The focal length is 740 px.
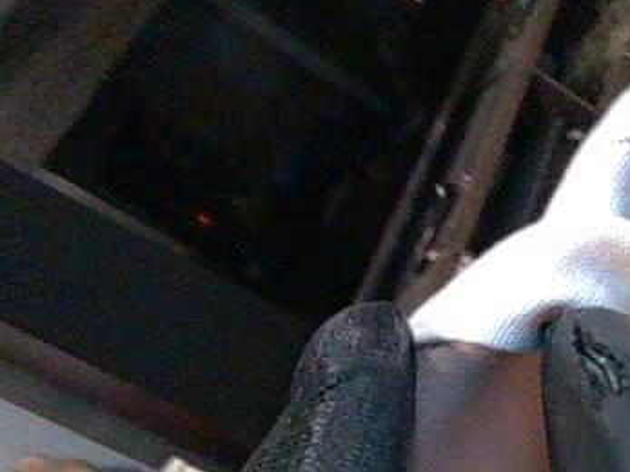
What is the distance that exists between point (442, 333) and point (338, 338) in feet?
0.05

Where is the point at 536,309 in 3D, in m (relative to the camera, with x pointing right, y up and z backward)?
(0.028, -0.009, -0.092)

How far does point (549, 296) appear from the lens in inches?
3.65

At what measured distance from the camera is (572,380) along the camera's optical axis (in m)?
0.08

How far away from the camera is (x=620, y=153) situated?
0.10 metres

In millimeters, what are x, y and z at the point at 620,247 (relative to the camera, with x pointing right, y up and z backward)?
(41, -2, -95)

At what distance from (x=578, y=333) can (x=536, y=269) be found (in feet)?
0.05

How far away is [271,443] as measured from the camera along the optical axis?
2.81 inches

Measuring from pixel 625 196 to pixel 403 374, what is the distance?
0.143 feet

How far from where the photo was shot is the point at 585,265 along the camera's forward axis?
0.10m

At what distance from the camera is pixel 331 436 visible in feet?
0.22

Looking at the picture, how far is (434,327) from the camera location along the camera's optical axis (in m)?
0.10

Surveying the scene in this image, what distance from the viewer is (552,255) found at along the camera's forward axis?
3.83 inches

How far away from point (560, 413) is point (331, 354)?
2.7cm

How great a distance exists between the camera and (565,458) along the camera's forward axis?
7.6 centimetres

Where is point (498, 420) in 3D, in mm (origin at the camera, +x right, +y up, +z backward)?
(23, -23, -88)
